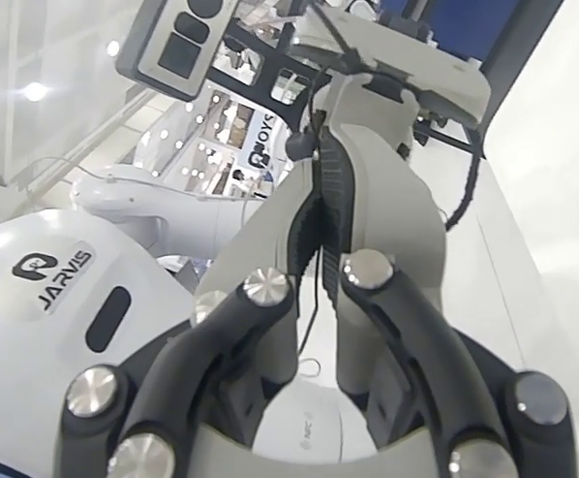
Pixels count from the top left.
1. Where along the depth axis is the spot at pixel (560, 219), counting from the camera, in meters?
Its depth is about 0.498 m.
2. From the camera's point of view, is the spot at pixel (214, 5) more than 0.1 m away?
Yes
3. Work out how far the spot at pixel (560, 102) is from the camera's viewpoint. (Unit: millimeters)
About 562 mm.
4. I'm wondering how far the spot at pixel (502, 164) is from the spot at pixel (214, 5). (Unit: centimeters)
~56.4 cm
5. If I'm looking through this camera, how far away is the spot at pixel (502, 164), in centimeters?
I'd estimate 65.9 cm.
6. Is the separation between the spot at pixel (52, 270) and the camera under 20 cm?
No
